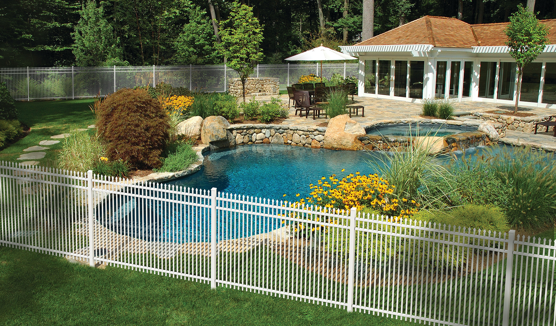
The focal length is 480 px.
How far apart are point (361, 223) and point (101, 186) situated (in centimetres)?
368

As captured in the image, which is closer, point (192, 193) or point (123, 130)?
point (192, 193)

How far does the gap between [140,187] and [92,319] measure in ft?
6.24

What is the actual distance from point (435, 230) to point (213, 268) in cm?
274

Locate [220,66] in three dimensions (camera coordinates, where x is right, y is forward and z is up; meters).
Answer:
(-3.28, 27.44, 5.52)

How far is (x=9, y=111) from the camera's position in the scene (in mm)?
14734

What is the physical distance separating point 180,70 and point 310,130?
41.3 feet

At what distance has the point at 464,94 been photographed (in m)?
24.3

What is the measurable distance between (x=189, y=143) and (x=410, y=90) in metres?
14.0

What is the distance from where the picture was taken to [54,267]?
662 centimetres

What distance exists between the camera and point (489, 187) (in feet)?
26.2

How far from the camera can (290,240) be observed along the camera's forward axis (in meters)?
7.32

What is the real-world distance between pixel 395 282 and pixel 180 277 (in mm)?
2835

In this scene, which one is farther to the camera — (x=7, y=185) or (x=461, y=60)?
(x=461, y=60)

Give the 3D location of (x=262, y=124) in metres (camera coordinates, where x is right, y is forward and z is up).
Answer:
(-0.54, 16.88, 1.33)

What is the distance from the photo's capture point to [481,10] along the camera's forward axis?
36.9m

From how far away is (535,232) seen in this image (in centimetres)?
759

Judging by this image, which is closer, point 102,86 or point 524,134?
point 524,134

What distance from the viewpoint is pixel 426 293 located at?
5180 mm

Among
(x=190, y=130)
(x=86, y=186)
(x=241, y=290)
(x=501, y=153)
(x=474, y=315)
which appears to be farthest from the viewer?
(x=190, y=130)

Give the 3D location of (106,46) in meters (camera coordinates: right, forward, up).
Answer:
(-9.61, 27.03, 6.57)

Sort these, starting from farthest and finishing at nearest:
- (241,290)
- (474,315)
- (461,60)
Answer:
(461,60) > (241,290) > (474,315)

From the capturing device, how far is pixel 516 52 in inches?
699
